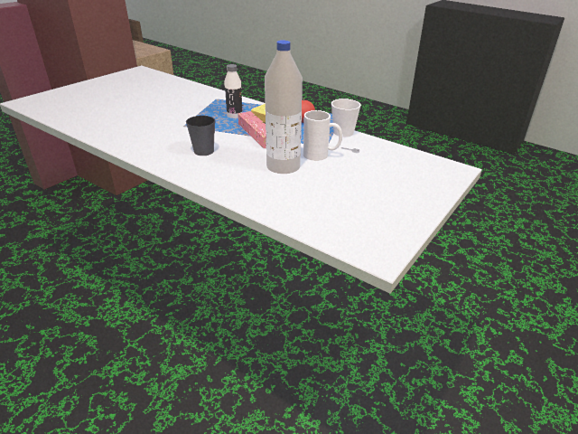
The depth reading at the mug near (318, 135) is 1.16 metres.
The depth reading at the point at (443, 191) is 1.08 metres.
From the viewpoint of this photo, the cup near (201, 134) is 1.17 metres away.
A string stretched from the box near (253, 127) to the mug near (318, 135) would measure 0.22 metres.
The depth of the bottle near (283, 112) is 1.05 metres.
